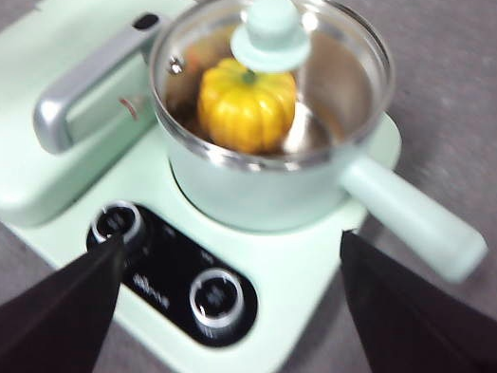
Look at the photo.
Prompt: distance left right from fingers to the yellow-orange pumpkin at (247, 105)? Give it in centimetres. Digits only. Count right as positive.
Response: +1.2

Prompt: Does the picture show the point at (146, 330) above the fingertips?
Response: no

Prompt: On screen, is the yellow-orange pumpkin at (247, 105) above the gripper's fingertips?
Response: yes

